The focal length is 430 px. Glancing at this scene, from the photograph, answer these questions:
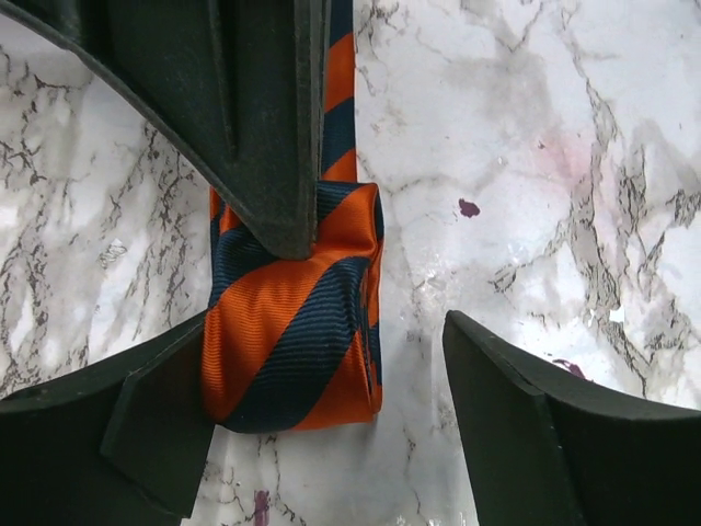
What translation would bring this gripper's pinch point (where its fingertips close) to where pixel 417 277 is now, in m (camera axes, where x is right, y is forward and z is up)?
(0.032, 0.022, 0.015)

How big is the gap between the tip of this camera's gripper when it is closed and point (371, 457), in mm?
50

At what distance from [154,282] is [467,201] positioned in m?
0.129

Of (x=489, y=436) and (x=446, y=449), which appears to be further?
(x=446, y=449)

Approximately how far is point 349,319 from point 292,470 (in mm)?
67

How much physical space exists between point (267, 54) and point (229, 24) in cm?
1.1

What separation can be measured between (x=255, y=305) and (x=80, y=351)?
0.253 feet

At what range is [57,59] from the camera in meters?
0.175

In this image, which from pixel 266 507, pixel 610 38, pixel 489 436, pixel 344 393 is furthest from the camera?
pixel 610 38

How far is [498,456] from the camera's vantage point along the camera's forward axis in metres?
0.094

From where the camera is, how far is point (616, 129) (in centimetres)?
20.3

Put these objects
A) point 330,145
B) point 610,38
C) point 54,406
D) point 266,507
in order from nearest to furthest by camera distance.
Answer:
point 54,406
point 266,507
point 330,145
point 610,38

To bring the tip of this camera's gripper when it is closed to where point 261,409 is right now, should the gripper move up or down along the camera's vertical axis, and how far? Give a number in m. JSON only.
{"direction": "down", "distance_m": 0.021}

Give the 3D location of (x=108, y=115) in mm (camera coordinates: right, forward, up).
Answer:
(-99, 172, 62)

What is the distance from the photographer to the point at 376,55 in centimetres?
19.6

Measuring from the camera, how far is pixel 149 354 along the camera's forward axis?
99mm

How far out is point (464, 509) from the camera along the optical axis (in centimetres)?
15.1

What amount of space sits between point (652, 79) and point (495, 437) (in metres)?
0.214

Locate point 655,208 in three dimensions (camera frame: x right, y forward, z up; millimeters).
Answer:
(138, 194, 27)

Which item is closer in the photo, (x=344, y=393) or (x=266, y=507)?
(x=344, y=393)

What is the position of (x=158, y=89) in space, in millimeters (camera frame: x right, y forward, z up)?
(-53, 116, 49)

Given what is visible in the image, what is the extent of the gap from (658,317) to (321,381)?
15.3 cm

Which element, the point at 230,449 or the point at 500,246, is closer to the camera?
the point at 230,449

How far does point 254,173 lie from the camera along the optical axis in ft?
0.407

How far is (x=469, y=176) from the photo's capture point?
186 millimetres

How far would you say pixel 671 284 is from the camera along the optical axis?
0.608ft

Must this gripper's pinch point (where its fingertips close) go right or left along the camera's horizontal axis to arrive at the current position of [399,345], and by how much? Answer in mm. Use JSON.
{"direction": "right", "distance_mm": 24}
